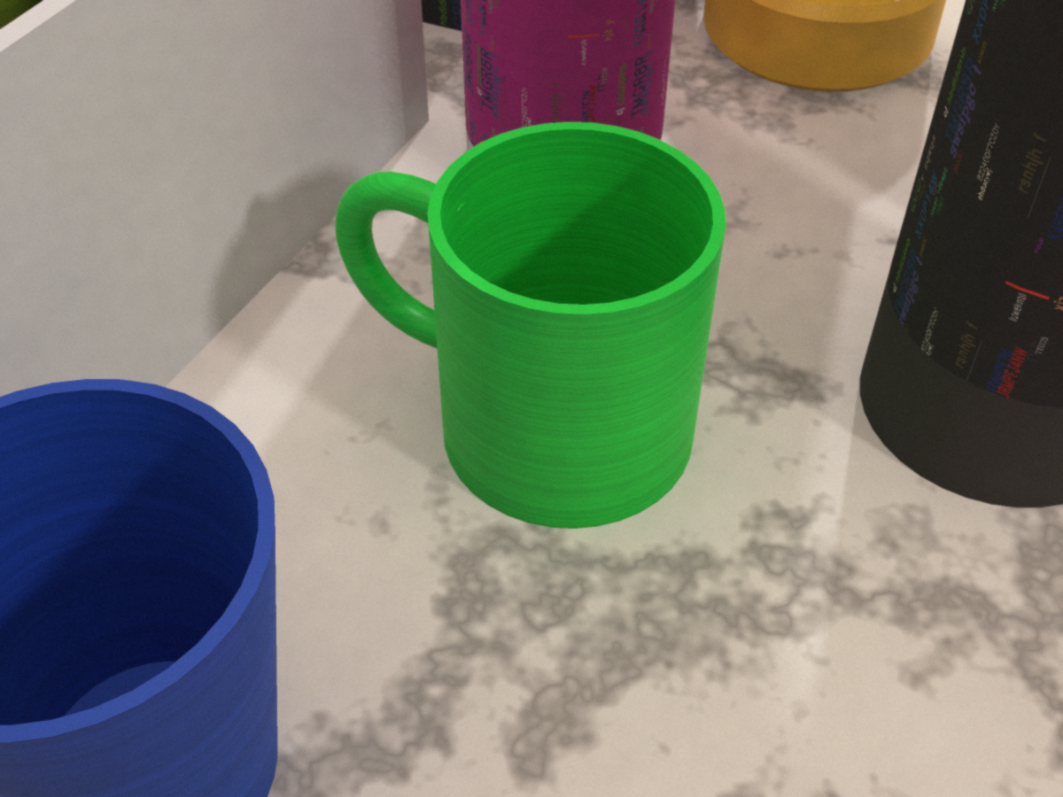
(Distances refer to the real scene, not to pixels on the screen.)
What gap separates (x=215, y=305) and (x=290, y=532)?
0.08 metres

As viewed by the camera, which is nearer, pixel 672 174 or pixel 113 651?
pixel 113 651

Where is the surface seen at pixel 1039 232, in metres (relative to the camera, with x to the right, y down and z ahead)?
(0.111, -0.036, 0.280)

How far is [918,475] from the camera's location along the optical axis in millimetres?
350

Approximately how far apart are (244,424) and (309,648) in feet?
0.25

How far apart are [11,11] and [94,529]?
16.7cm

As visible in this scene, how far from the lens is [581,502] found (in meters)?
0.33

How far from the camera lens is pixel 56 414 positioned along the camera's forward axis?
0.836ft

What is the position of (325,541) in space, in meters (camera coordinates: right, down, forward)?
(-0.054, 0.037, 0.334)

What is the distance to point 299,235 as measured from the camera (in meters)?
0.41

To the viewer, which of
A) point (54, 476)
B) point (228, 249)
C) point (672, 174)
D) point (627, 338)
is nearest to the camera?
point (54, 476)

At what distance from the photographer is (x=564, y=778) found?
0.29 metres

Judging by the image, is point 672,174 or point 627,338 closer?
point 627,338

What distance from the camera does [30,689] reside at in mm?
283

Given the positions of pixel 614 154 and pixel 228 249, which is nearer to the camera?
pixel 614 154

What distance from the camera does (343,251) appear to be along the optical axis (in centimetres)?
34.9

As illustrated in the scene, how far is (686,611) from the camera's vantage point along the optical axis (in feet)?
1.05

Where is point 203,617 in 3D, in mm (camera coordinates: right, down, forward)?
(-75, 50, 292)

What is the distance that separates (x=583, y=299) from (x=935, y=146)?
0.357 feet

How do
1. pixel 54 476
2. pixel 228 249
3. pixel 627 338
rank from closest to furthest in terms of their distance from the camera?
pixel 54 476
pixel 627 338
pixel 228 249

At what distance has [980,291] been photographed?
30.1 centimetres

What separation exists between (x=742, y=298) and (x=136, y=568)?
202mm

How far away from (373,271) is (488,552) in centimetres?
8.4
